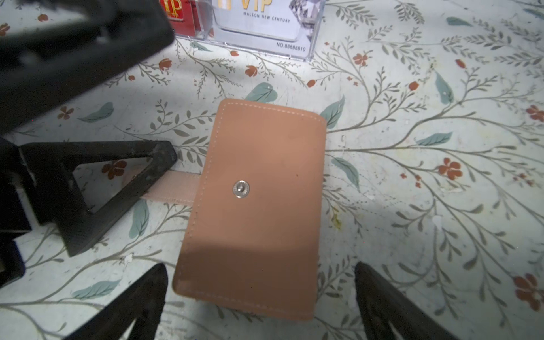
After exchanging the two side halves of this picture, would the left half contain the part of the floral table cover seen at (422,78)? Yes
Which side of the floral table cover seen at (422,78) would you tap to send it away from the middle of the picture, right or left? Left
